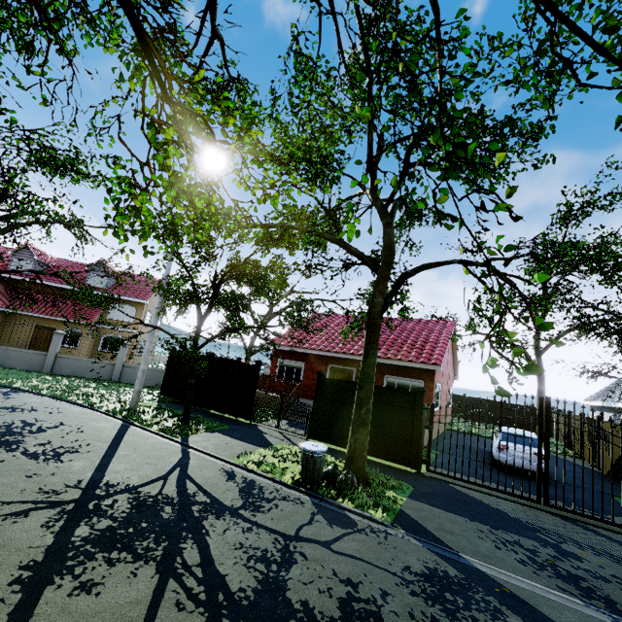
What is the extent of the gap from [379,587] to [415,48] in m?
11.7

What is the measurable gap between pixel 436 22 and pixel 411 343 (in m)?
15.9

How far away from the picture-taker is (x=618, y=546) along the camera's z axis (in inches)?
266

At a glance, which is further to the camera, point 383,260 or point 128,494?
point 383,260

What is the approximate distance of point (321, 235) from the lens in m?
11.7

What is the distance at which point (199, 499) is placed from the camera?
611cm

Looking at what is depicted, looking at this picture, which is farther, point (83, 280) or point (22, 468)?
point (83, 280)

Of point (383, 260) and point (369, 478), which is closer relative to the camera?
point (369, 478)

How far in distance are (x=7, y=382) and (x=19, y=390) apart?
3.91 ft

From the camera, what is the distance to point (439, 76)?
282 cm

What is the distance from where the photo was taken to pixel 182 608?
347cm

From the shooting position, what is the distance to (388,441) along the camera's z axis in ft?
34.6

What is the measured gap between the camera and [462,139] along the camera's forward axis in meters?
3.55

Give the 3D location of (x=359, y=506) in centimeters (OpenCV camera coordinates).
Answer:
(108, 439, 696)

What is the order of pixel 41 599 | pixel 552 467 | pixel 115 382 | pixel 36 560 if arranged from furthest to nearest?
pixel 115 382 > pixel 552 467 > pixel 36 560 > pixel 41 599

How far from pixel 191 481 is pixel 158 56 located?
763 cm

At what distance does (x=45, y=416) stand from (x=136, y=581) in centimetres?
893

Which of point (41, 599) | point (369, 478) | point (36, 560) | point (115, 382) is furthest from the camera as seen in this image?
point (115, 382)

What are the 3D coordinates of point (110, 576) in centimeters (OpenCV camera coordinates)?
(-243, 322, 377)

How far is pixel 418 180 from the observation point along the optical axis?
4.05 meters

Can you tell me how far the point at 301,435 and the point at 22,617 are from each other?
967 cm

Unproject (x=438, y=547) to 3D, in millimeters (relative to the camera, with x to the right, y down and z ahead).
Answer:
(2376, 4399, 5781)

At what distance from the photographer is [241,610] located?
11.7 feet
